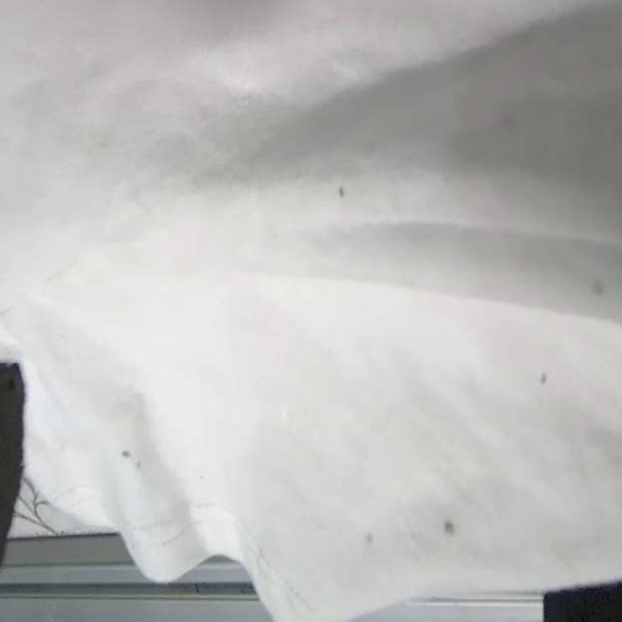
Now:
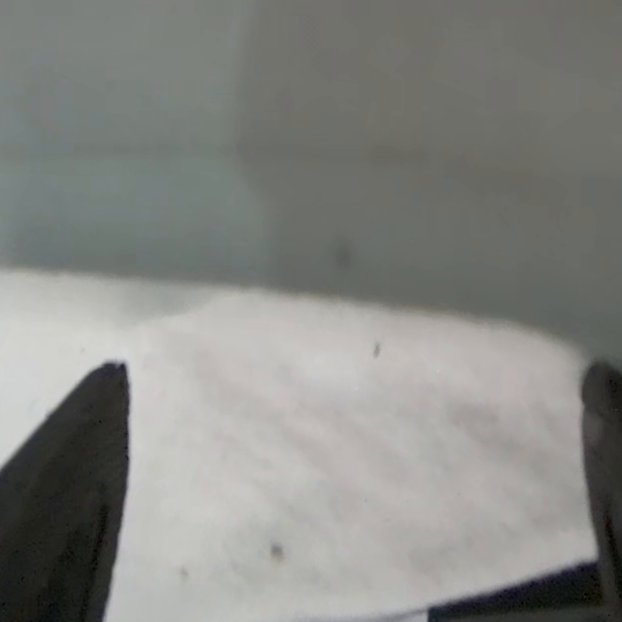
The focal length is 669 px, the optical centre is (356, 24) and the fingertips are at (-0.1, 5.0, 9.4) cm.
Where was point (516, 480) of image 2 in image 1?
out of view
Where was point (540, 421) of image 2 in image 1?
out of view
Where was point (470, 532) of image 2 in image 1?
[599, 530]
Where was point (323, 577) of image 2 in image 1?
[482, 552]
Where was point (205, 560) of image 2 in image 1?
[389, 528]
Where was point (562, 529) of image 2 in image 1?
out of view
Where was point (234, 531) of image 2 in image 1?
[416, 508]
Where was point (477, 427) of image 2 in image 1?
[611, 448]
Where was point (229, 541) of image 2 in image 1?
[410, 515]
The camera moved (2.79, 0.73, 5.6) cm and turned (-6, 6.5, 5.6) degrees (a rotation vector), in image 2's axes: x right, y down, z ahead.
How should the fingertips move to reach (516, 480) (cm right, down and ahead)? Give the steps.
Match in image 1: out of view, so can't triangulate
Depth ≈ 11.0 cm
Right of the camera ≈ 2.7 cm
Down from the camera ≈ 7.1 cm
Offset = (right, down, depth) − fingertips = (2.7, 7.1, 11.0) − (-0.1, 5.0, 9.4) = (2.8, 2.1, 1.6) cm
Between the fingers? no
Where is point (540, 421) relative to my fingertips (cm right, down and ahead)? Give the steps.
Match in image 1: out of view, so can't triangulate
Depth ≈ 10.6 cm
Right of the camera ≈ 2.9 cm
Down from the camera ≈ 5.9 cm
Offset = (right, down, depth) − fingertips = (2.9, 5.9, 10.6) − (-0.1, 5.0, 9.4) = (3.0, 0.9, 1.2) cm
Between the fingers? maybe
